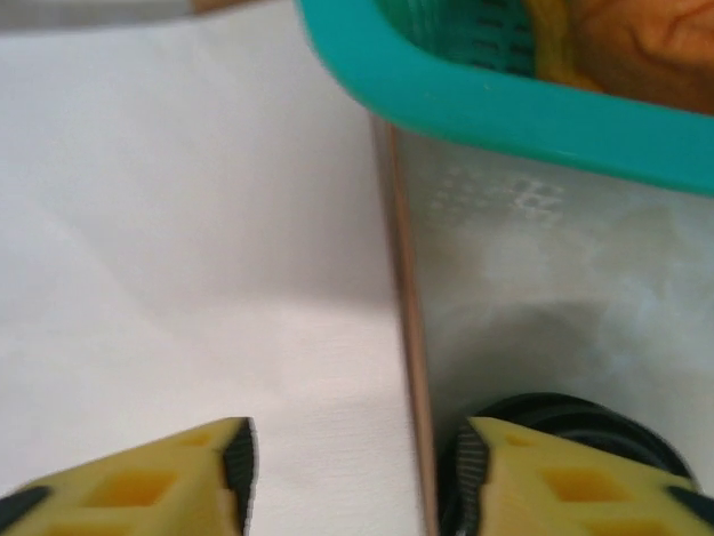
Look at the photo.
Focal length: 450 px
The Euclidean distance from the surface at (251, 124) to the surface at (14, 53) measures 0.11 m.
The surface at (59, 280) appears at a camera distance of 0.19 m.
Looking through the camera, the surface at (14, 53) is about 0.19 m away.
The surface at (625, 326) is at a depth of 0.18 m.
The surface at (291, 120) lies at a distance from the surface at (480, 30) of about 0.09 m.
The segment joining the surface at (59, 280) and the surface at (81, 382) has a length of 0.04 m.
The distance between the camera and the surface at (251, 124) comes out to 0.19 m.
The range from the camera to the surface at (81, 382) is 0.18 m.
